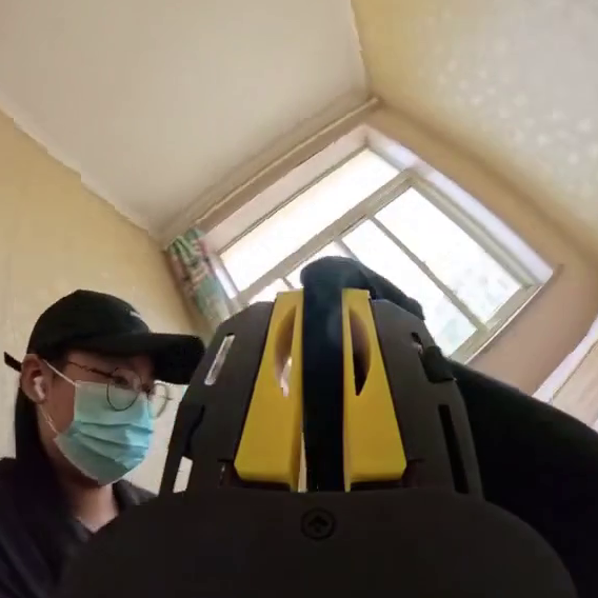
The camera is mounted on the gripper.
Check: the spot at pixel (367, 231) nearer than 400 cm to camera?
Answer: yep
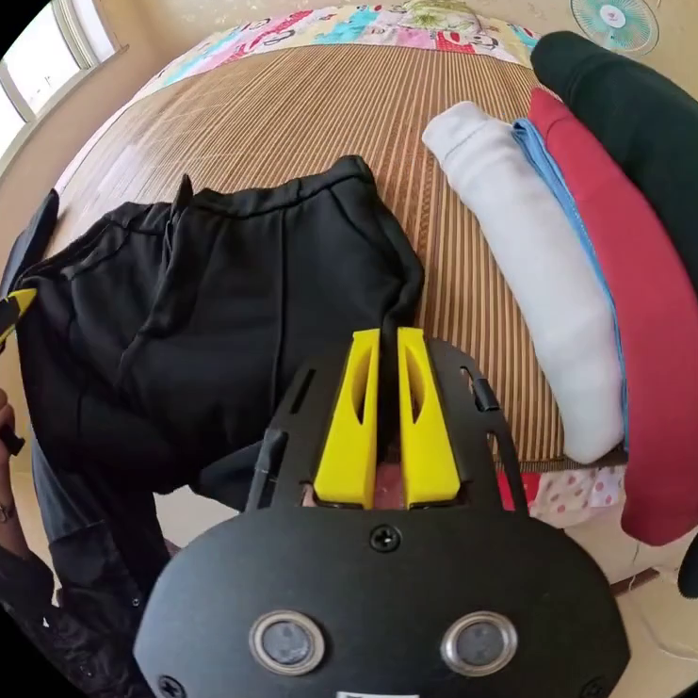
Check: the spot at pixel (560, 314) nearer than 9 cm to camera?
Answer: nope
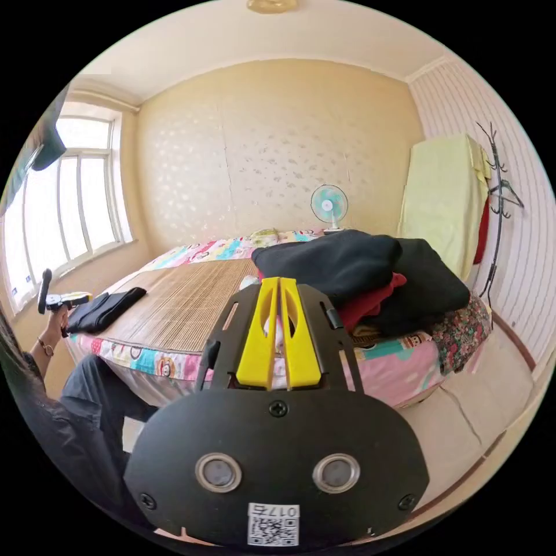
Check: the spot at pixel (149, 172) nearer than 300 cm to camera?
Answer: yep
